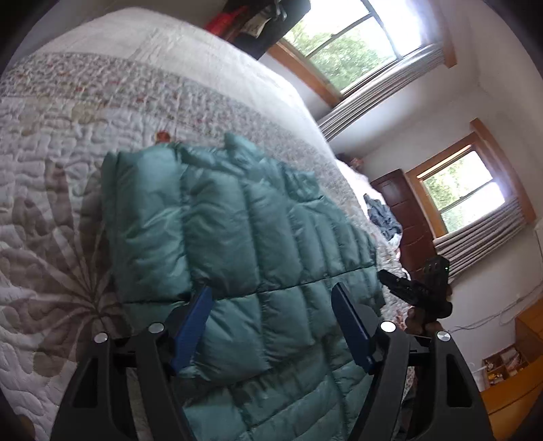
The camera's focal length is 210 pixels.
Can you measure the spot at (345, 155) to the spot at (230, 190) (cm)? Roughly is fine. I'd say 312 centimetres.
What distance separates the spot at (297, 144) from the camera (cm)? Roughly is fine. The depth is 51 centimetres.
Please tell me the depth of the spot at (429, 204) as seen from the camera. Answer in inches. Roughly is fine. 85 inches or so.
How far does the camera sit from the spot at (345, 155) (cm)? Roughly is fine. 285 centimetres.
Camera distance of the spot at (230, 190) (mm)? Somewhere near 165 millimetres.
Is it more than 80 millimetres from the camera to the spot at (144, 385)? No
